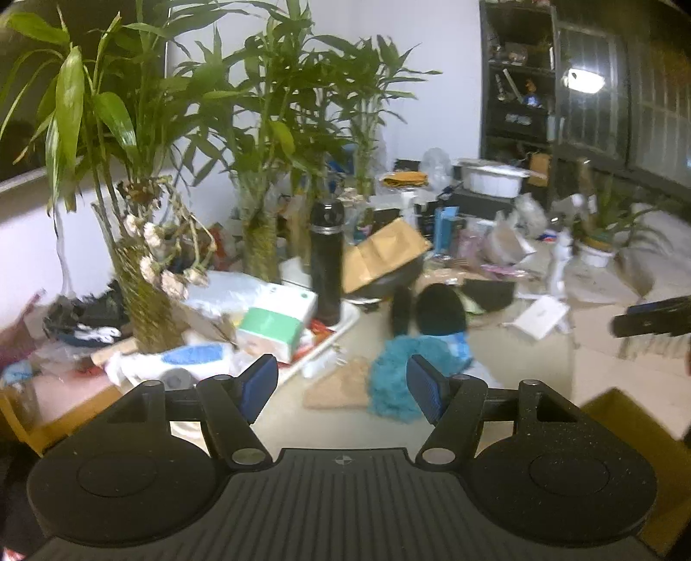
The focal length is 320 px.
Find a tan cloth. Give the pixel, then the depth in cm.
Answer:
(337, 386), 46.0 cm

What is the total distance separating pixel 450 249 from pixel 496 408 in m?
0.894

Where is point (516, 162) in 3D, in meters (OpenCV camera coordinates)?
(0.853, -0.613, 1.327)

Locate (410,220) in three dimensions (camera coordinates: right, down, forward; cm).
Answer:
(19.9, -19.8, 91.6)

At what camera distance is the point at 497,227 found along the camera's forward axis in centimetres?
84.8

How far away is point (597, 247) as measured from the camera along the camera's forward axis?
135.6cm

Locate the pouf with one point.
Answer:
(402,376)

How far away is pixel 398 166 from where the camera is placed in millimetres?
1600

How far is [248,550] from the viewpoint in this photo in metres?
0.035

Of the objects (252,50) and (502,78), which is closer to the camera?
(252,50)

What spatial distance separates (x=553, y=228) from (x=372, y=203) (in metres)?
0.892

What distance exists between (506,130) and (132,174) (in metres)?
1.515

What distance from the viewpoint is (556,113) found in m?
1.080

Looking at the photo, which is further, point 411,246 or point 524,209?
point 524,209

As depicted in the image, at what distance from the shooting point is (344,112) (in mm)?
803

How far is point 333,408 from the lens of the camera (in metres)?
0.442

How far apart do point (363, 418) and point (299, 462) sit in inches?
15.81

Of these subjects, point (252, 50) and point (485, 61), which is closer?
point (252, 50)

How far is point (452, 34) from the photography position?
1163 millimetres
